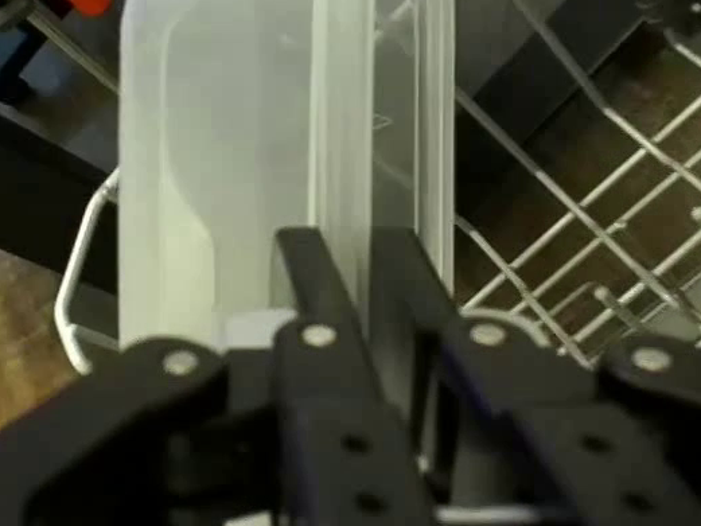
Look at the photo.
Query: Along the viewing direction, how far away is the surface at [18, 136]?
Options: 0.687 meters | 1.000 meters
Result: 0.687 meters
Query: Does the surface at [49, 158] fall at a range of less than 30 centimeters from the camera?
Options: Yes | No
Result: No
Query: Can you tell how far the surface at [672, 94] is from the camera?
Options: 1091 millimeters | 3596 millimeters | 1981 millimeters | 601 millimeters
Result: 1091 millimeters
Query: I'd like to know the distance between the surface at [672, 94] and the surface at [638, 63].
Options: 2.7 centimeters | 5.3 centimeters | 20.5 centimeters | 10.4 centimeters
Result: 5.3 centimeters
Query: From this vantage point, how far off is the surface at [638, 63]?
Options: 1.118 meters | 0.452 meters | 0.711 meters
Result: 1.118 meters
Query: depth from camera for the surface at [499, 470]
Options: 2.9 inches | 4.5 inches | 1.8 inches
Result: 4.5 inches
